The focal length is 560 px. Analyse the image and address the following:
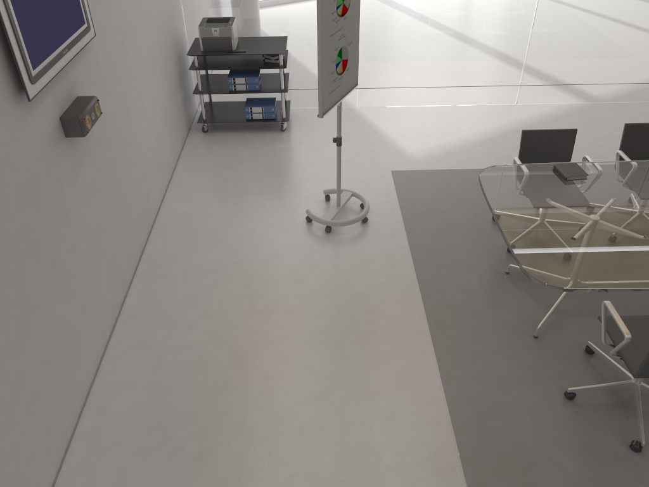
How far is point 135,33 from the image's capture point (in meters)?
4.35

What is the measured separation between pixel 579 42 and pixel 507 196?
358 centimetres

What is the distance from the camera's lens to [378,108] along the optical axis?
6.58 m

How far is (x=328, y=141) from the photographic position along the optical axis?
19.4ft

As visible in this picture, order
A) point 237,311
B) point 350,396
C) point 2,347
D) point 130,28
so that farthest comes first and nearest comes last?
point 130,28 → point 237,311 → point 350,396 → point 2,347

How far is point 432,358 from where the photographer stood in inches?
138

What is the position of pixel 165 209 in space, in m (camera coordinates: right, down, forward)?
(-1.39, -0.30, 4.89)

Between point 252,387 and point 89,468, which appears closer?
point 89,468

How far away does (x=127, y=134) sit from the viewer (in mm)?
4111

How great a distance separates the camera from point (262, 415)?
318cm

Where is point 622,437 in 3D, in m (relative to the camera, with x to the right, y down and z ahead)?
(1.62, 1.05, 3.05)

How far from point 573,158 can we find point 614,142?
64 cm

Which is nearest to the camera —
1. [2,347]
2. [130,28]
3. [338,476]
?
[2,347]

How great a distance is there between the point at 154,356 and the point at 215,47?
11.1 ft

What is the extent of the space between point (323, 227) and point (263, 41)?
2.41 m

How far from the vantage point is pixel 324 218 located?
15.0 feet

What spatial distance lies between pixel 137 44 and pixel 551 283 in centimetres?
350

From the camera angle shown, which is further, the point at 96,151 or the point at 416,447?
the point at 96,151

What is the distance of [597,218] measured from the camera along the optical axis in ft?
11.3

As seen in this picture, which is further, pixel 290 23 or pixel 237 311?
pixel 290 23

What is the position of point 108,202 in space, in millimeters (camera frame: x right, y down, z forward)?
(-1427, -270, 3716)

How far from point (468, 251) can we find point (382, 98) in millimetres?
2826

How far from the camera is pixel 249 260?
14.2 feet
